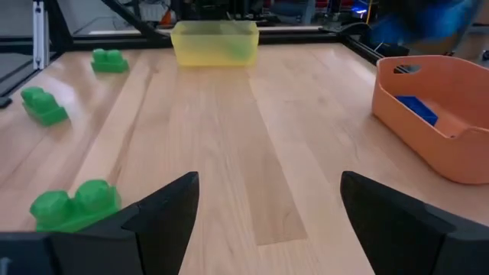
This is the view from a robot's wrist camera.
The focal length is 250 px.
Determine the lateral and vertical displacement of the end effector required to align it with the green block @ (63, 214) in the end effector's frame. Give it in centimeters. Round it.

left: 16 cm, down: 8 cm

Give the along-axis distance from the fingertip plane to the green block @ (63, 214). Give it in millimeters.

74 mm

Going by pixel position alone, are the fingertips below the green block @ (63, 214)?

no

